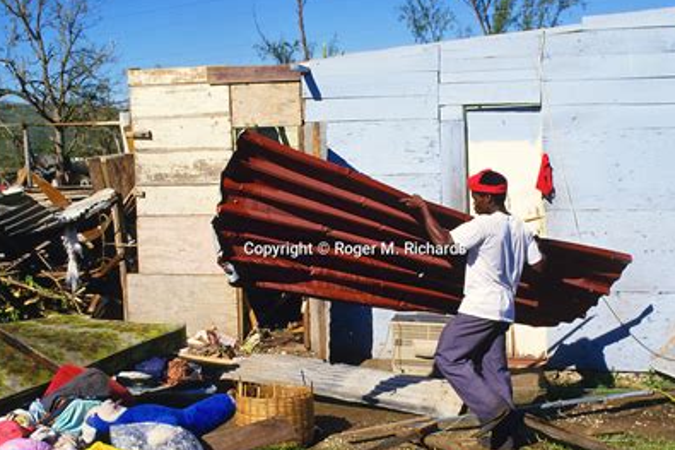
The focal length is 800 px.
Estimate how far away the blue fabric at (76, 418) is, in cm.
570.7
